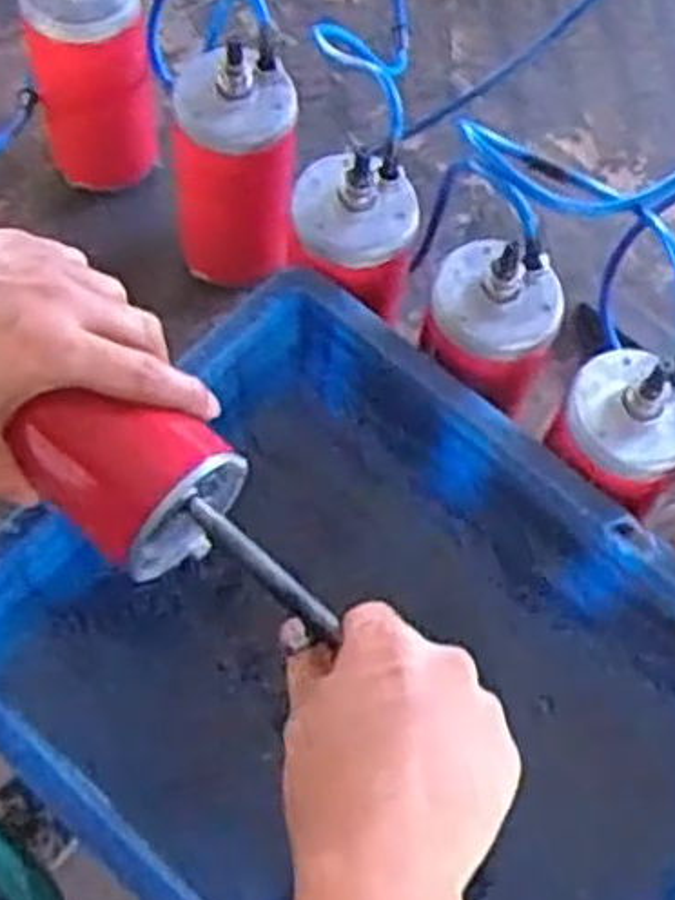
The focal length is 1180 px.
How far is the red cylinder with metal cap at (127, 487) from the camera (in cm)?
57.4
